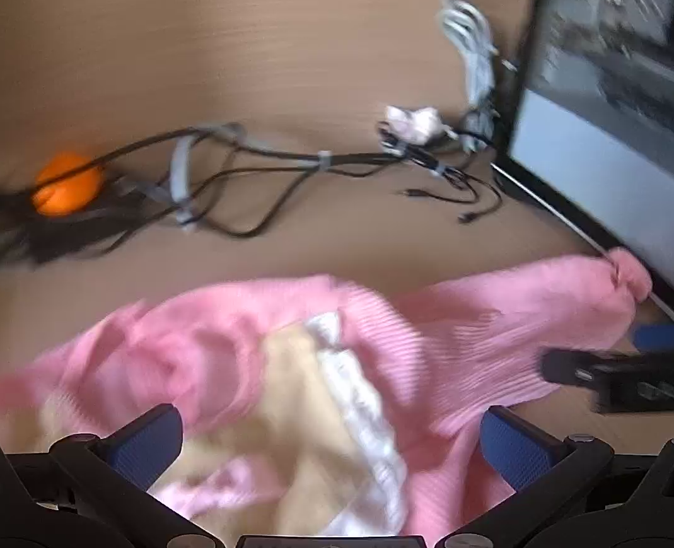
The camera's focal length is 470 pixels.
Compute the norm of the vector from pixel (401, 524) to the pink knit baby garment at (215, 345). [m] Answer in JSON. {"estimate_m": 0.140}
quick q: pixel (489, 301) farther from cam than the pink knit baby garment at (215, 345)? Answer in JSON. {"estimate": true}
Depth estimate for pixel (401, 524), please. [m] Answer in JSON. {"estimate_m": 0.200}
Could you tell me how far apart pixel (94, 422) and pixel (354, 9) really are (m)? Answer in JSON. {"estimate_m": 0.408}
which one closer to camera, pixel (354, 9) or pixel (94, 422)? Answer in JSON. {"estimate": "pixel (94, 422)"}
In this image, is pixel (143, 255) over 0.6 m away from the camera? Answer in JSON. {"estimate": false}
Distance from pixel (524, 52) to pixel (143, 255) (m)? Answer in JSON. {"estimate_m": 0.411}
